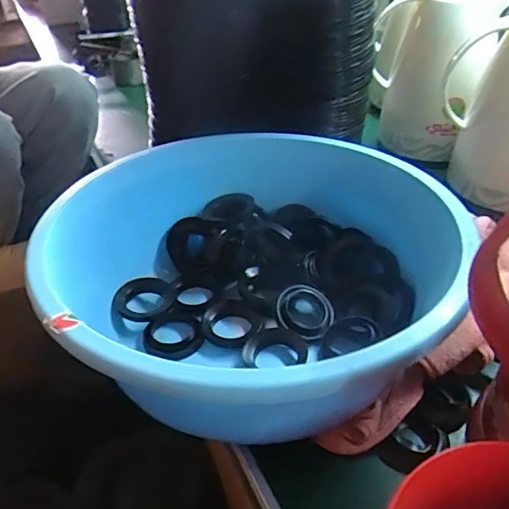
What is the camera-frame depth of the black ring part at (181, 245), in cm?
56.8
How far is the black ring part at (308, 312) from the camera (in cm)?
49.7
